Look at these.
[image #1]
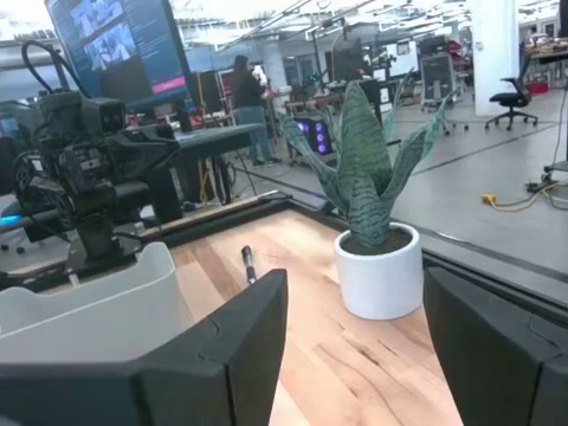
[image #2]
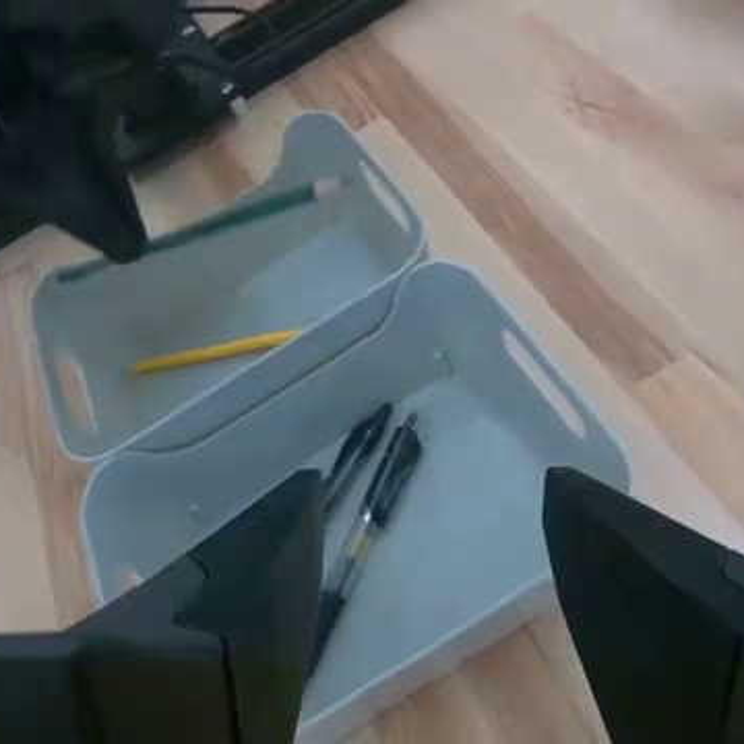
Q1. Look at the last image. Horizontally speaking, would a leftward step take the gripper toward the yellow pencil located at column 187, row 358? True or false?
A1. True.

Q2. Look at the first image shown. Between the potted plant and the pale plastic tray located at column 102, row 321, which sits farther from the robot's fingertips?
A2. The pale plastic tray.

